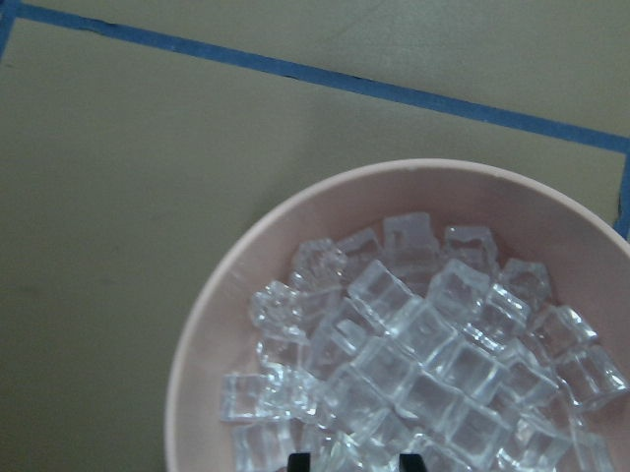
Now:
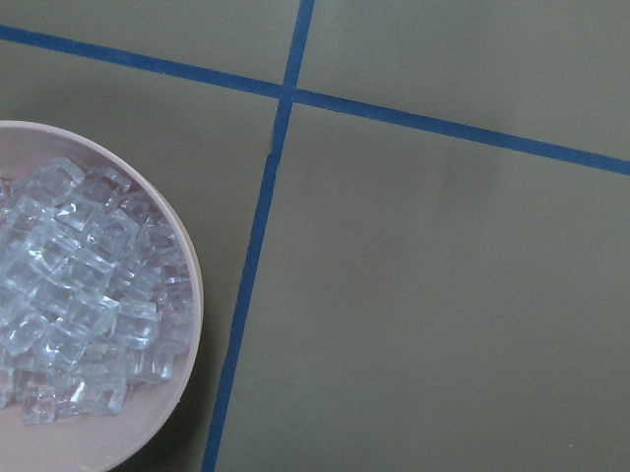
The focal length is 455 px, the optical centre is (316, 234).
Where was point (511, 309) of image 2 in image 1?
out of view
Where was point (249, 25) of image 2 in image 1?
[588, 70]
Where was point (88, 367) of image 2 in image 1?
out of view
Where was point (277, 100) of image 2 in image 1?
[623, 156]
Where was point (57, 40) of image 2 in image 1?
[362, 83]
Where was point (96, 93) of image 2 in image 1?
[406, 143]
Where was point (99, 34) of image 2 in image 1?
[411, 78]
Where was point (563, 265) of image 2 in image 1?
out of view
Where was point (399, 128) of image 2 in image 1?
out of view
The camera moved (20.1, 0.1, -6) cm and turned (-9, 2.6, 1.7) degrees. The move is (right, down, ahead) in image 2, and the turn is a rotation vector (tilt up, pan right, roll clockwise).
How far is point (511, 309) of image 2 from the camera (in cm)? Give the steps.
In image 1: out of view, so can't triangulate
Depth by eye ≈ 34.0 cm
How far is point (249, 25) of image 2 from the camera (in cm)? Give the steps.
In image 1: (588, 70)
Lens distortion: small
Corrected for the turn = (588, 70) rotated by (9, -2.6, -1.7) degrees = (573, -19)
Shift in x = 573 - 249 = 324 px
Pixels from centre = 573 - 316 = 257 px
Depth = (focal length × move right - pixels from centre × move ahead) / shift = (455 × 20.1 - 257 × (-6)) / 324 = (9145.5 - (-1542)) / 324 = 10687.5 / 324 = 33.0 cm
